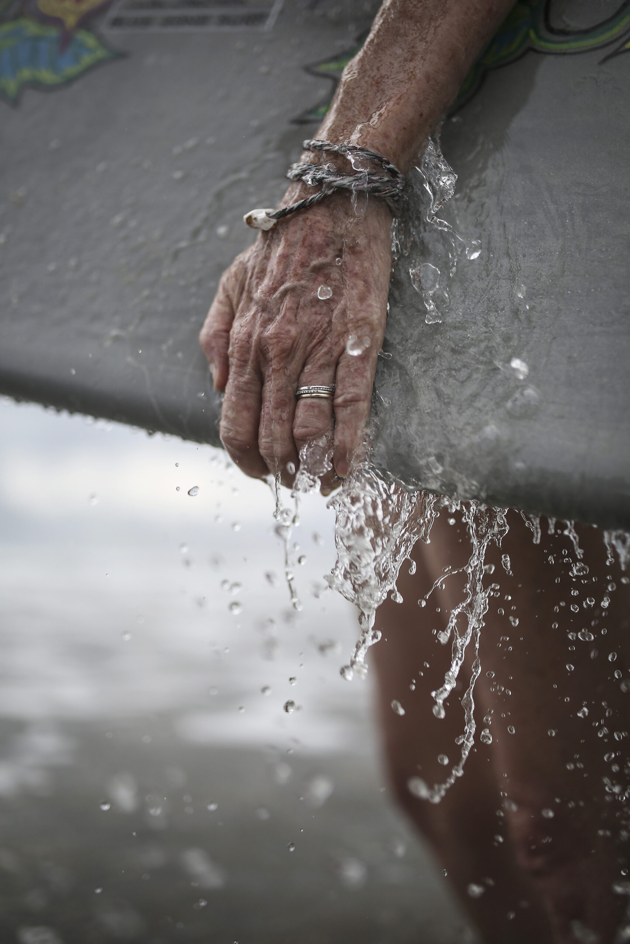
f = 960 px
how big is the braided cord bracelet at column 337, row 181 lengthwise
[cm] Leave out the unit.
=> 8
Estimate depth: the braided cord bracelet at column 337, row 181. [cm] Leave out the unit.
=> 47
